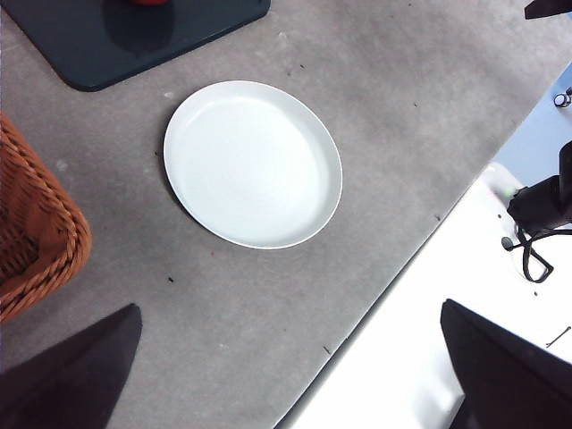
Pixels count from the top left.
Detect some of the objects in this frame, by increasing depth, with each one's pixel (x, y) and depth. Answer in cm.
- brown wicker basket: [46, 238], 30.2 cm
- dark gray tray: [91, 45], 39.7 cm
- white plate: [254, 165], 42.4 cm

